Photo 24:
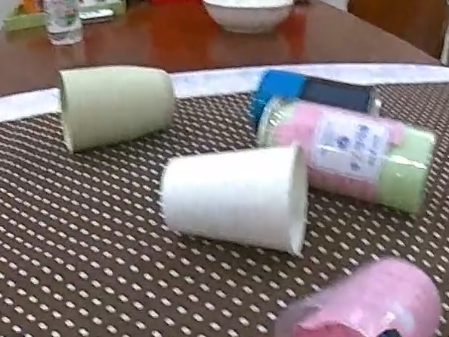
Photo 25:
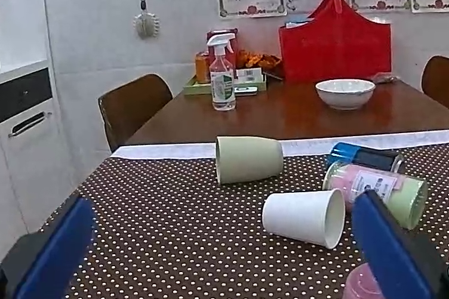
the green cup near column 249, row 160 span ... 11.2 centimeters
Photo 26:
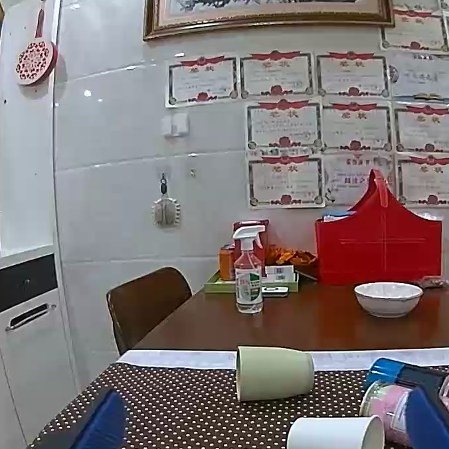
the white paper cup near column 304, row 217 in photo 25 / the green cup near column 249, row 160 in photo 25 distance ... 19.3 centimeters
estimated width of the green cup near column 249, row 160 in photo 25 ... 7.6 centimeters
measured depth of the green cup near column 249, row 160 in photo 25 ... 58.6 centimeters
